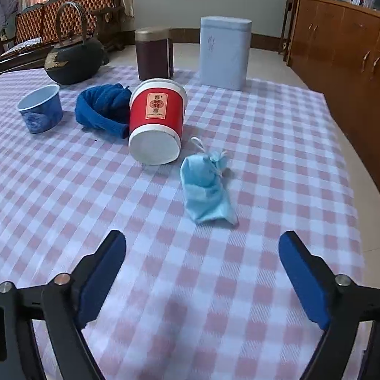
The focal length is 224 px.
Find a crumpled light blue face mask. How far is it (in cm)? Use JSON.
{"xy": [205, 187], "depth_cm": 17.6}
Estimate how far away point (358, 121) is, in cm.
96.1
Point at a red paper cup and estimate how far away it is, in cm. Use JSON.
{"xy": [157, 110], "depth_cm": 21.2}
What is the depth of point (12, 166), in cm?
23.0
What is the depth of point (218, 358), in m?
0.110
